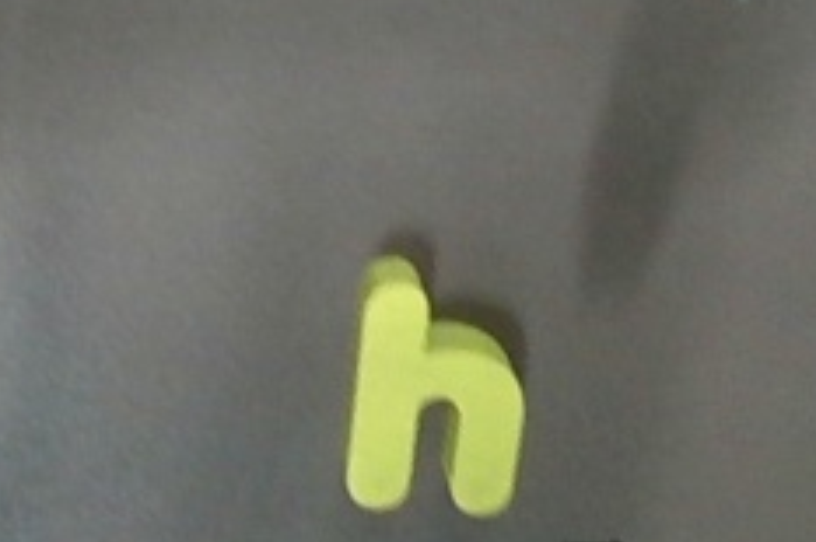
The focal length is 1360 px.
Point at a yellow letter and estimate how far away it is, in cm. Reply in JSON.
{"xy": [422, 358], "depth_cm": 17.9}
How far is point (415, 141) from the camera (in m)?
0.180
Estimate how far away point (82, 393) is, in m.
0.188
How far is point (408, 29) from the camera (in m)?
0.176
